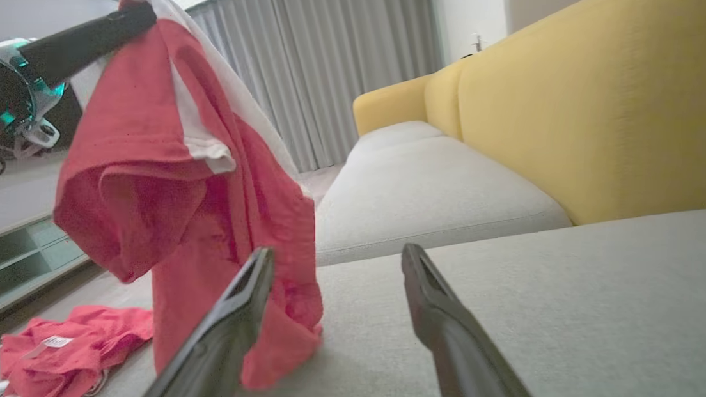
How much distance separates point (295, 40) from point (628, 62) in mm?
3552

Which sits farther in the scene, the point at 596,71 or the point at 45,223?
the point at 45,223

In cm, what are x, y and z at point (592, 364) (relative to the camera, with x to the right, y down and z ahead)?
(17.0, 11.7, 21.7)

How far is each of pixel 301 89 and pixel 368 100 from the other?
45.85 inches

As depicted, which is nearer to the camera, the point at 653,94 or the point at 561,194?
the point at 653,94

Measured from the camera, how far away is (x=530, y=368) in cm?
22.3

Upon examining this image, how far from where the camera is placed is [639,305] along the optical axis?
0.26 metres

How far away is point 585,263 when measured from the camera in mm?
335

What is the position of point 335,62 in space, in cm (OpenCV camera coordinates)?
(-19.8, -147.0, 358.2)

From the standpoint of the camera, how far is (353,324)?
1.029 feet

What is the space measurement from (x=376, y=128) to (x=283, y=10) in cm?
174.2

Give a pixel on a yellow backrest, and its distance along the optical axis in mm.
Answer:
(596, 103), 534 mm

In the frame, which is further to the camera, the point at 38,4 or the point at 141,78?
the point at 38,4

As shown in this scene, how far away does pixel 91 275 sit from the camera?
1988 millimetres

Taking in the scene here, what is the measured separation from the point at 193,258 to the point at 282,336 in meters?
0.09

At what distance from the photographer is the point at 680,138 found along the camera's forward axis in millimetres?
475

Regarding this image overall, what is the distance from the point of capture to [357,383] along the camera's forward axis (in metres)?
0.24

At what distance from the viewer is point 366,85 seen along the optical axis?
3.63 metres
